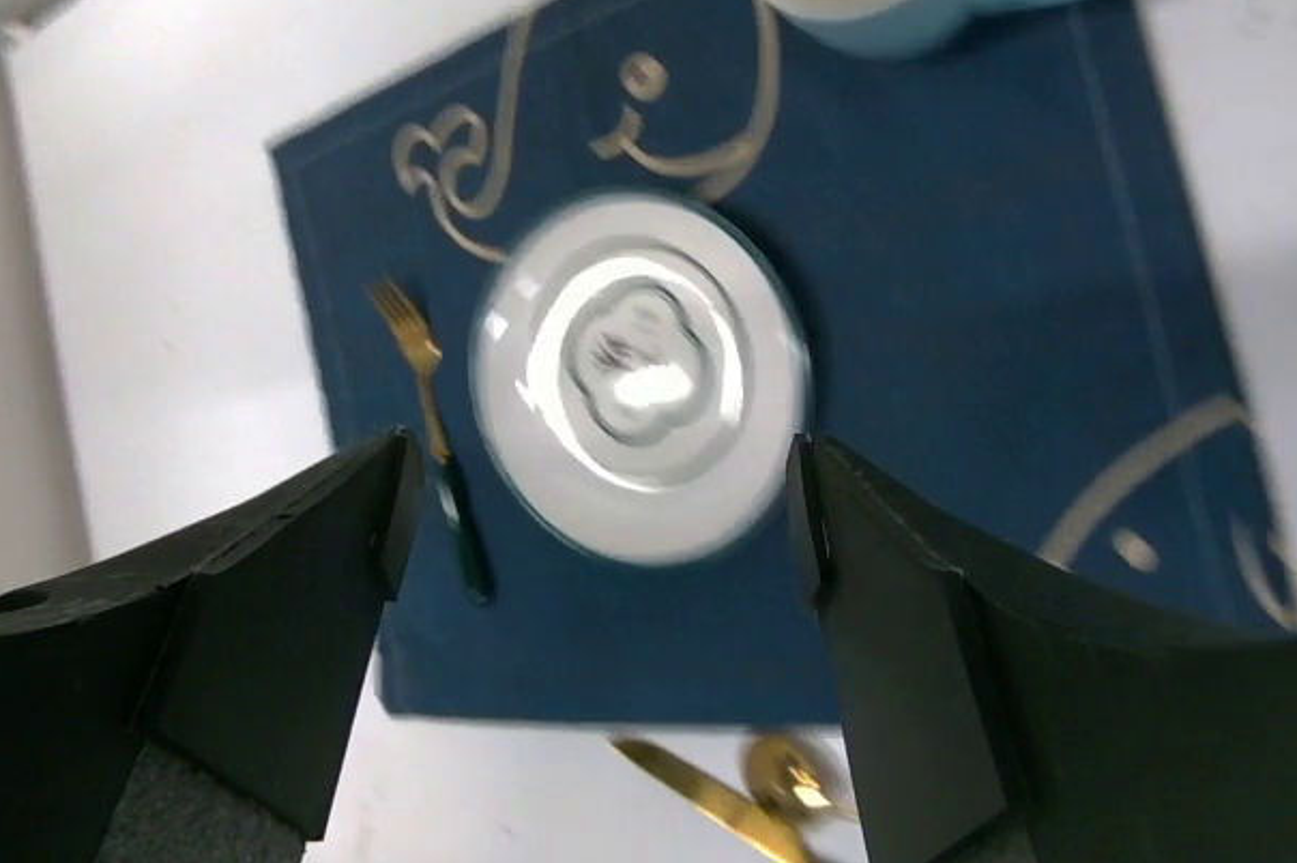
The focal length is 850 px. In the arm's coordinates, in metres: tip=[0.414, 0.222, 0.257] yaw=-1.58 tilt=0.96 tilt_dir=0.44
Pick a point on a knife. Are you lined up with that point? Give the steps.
Knife: pixel (716, 801)
Going straight down, the gripper lands at: (924, 374)
Offset right in the picture ≈ -0.095 m
Offset up in the picture ≈ -0.212 m
Picture right, in the arm's axes = (cos(yaw), sin(yaw)) = (cos(-1.58), sin(-1.58)) = (-0.009, -1.000)
Picture up, in the arm's axes = (-sin(yaw), cos(yaw)) = (1.000, -0.009)
Move = offset right × picture right + offset up × picture up = -0.095 × (-0.009, -1.000) + (-0.212) × (1.000, -0.009) = (-0.211, 0.097) m
Goal = tip + move = (0.414, 0.222) + (-0.211, 0.097) = (0.203, 0.319) m
Distance to move = √((-0.211)² + 0.097²) = 0.232 m
Lined up (within 0.02 m)? 0.232 ≥ 0.02, so no
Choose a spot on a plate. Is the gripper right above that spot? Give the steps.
Plate: pixel (640, 363)
Going straight down, the gripper lands at: (924, 374)
Offset right in the picture ≈ -0.132 m
Offset up in the picture ≈ 0.000 m
Picture right, in the arm's axes = (cos(yaw), sin(yaw)) = (cos(-1.58), sin(-1.58)) = (-0.009, -1.000)
Picture up, in the arm's axes = (-sin(yaw), cos(yaw)) = (1.000, -0.009)
Move = offset right × picture right + offset up × picture up = -0.132 × (-0.009, -1.000) + 0.000 × (1.000, -0.009) = (0.001, 0.132) m
Goal = tip + move = (0.414, 0.222) + (0.001, 0.132) = (0.415, 0.354) m
Distance to move = √(0.001² + 0.132²) = 0.132 m
Lined up (within 0.02 m)? 0.132 ≥ 0.02, so no
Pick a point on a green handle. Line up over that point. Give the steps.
Green handle: pixel (454, 501)
Going straight down, the gripper lands at: (924, 374)
Offset right in the picture ≈ -0.253 m
Offset up in the picture ≈ -0.080 m
Picture right, in the arm's axes = (cos(yaw), sin(yaw)) = (cos(-1.58), sin(-1.58)) = (-0.009, -1.000)
Picture up, in the arm's axes = (-sin(yaw), cos(yaw)) = (1.000, -0.009)
Move = offset right × picture right + offset up × picture up = -0.253 × (-0.009, -1.000) + (-0.080) × (1.000, -0.009) = (-0.078, 0.254) m
Goal = tip + move = (0.414, 0.222) + (-0.078, 0.254) = (0.336, 0.476) m
Distance to move = √((-0.078)² + 0.254²) = 0.266 m
Lined up to begin with (within 0.02 m)? 0.266 ≥ 0.02, so no
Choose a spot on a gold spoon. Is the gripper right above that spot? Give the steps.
Gold spoon: pixel (789, 780)
Going straight down, the gripper lands at: (924, 374)
Offset right in the picture ≈ -0.058 m
Offset up in the picture ≈ -0.191 m
Picture right, in the arm's axes = (cos(yaw), sin(yaw)) = (cos(-1.58), sin(-1.58)) = (-0.009, -1.000)
Picture up, in the arm's axes = (-sin(yaw), cos(yaw)) = (1.000, -0.009)
Move = offset right × picture right + offset up × picture up = -0.058 × (-0.009, -1.000) + (-0.191) × (1.000, -0.009) = (-0.190, 0.060) m
Goal = tip + move = (0.414, 0.222) + (-0.190, 0.060) = (0.224, 0.282) m
Distance to move = √((-0.190)² + 0.060²) = 0.199 m
Lined up (within 0.02 m)? 0.199 ≥ 0.02, so no
